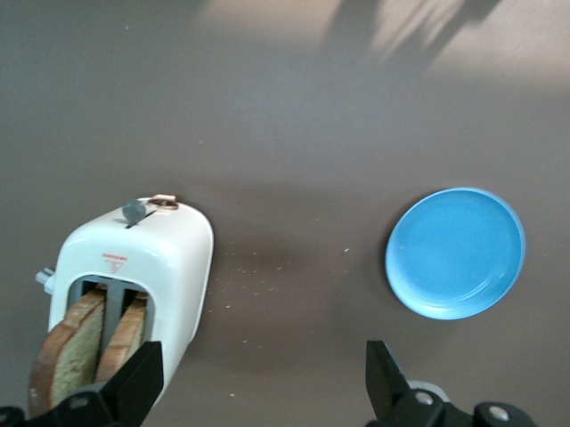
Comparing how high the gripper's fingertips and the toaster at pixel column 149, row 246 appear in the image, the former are lower.
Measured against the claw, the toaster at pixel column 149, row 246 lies left.
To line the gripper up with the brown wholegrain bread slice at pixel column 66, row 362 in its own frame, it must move 8.0 centimeters down.
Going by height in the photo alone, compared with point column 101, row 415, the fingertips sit higher.
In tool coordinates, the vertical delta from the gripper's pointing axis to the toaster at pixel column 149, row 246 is 1.7 centimeters up.
